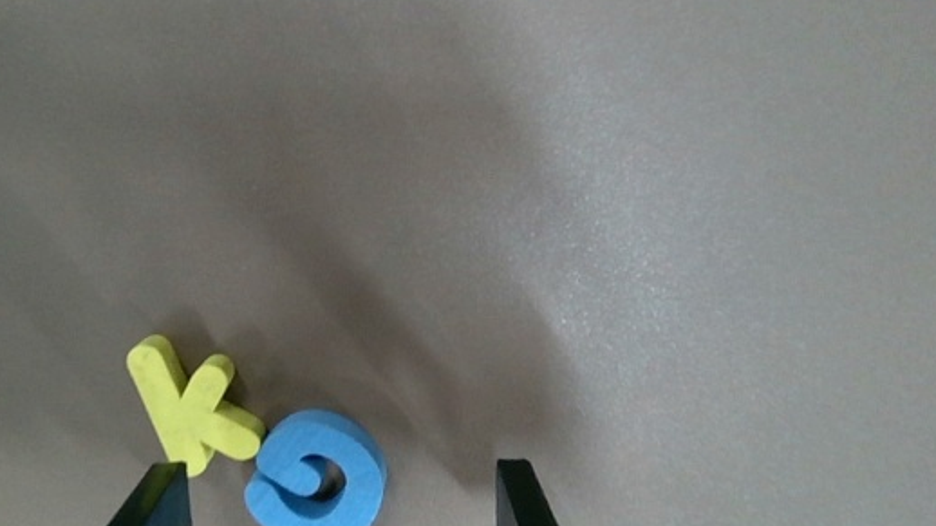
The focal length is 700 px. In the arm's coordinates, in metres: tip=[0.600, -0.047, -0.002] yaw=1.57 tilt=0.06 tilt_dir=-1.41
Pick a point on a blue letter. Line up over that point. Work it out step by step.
Blue letter: pixel (317, 479)
Going straight down, the gripper lands at: (341, 497)
Offset right in the image ≈ -0.005 m
Offset up in the image ≈ 0.007 m
Image right, in the arm's axes = (cos(yaw), sin(yaw)) = (cos(1.57), sin(1.57)) = (0.001, 1.000)
Image up, in the arm's axes = (-sin(yaw), cos(yaw)) = (-1.000, 0.001)
Move = offset right × image right + offset up × image up = -0.005 × (0.001, 1.000) + 0.007 × (-1.000, 0.001) = (-0.007, -0.005) m
New position = tip + move = (0.600, -0.047) + (-0.007, -0.005) = (0.593, -0.052) m
Distance to move = √((-0.007)² + (-0.005)²) = 0.009 m
Lined up before the move (within 0.02 m)? 0.009 < 0.02, so yes
